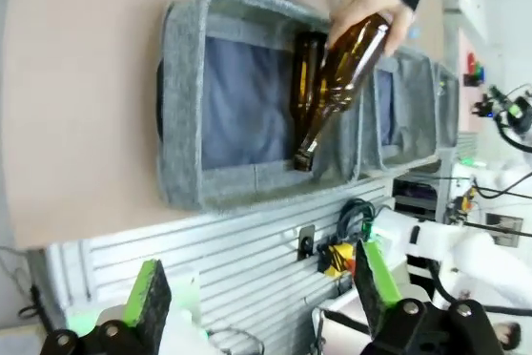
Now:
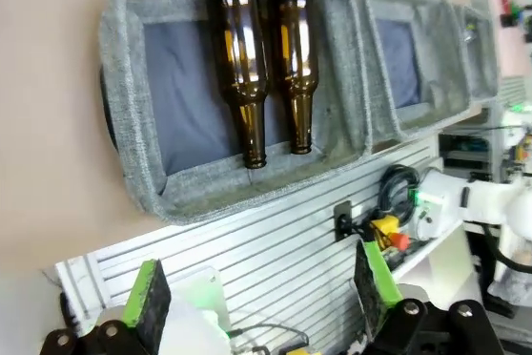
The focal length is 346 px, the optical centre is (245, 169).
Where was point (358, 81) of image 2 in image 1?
[354, 118]
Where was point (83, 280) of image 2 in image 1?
[74, 267]
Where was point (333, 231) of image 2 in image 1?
[296, 251]
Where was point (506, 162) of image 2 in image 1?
[450, 211]
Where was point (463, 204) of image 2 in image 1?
[413, 241]
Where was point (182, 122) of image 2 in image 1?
[212, 128]
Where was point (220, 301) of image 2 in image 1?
[196, 302]
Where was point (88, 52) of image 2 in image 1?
[145, 48]
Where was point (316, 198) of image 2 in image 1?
[287, 219]
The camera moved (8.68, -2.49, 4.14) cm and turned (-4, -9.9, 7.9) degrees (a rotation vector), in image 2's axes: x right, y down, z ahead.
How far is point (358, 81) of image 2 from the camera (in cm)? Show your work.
Same point in image 1: (354, 118)
Lens distortion: too large to triangulate
Depth ~ 40.7 cm
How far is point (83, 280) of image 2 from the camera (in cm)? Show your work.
Same point in image 1: (74, 267)
Lens distortion: too large to triangulate
Depth ~ 44.0 cm
